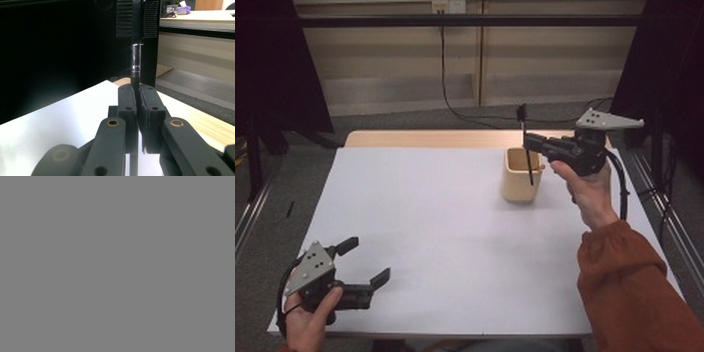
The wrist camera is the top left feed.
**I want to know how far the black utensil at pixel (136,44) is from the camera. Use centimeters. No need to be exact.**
approx. 10 cm

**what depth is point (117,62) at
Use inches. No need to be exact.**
approx. 47 in

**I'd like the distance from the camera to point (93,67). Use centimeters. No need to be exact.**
approx. 109 cm

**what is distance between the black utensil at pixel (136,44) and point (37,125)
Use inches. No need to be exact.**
approx. 19 in

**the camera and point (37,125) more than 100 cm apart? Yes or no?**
no

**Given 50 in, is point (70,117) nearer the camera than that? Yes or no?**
yes

